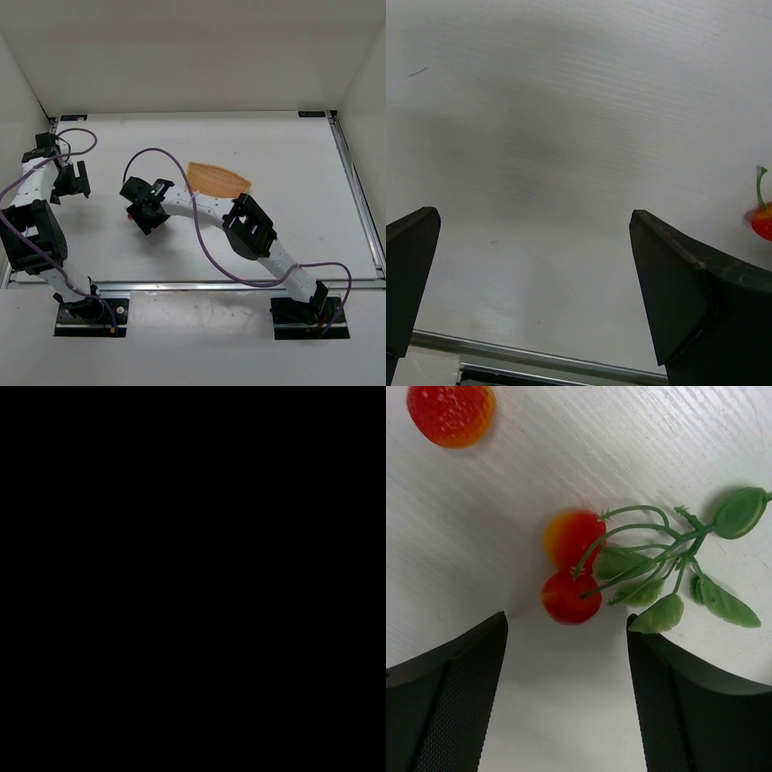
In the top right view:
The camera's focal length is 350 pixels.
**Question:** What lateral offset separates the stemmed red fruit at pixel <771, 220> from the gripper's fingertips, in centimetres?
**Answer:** 16.1 centimetres to the right.

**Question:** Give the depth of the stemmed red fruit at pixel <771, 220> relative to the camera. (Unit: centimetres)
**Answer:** 23.6 centimetres.

